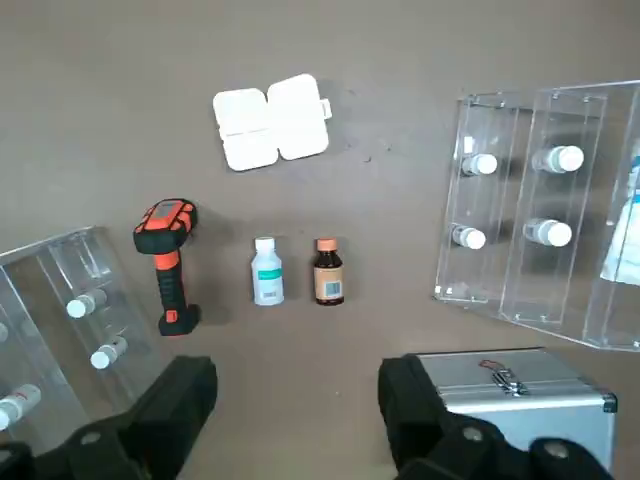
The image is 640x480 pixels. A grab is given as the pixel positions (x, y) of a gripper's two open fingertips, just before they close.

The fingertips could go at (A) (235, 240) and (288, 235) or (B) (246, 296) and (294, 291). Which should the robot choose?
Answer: B

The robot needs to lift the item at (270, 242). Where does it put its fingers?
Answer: [[248, 269], [289, 267]]

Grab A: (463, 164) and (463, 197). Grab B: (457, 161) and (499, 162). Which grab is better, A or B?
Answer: B

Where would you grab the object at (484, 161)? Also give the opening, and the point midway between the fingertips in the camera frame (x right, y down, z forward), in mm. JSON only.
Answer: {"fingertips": [[478, 147], [478, 180]], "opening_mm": 48, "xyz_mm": [226, -116, 562]}

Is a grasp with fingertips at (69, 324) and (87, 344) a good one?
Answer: No

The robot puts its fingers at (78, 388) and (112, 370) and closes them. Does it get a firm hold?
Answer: No

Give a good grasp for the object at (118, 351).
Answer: [[99, 340], [122, 362]]

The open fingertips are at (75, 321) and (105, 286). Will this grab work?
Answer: Yes

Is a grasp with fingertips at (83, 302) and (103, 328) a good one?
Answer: No

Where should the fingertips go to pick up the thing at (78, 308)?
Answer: [[79, 289], [97, 316]]

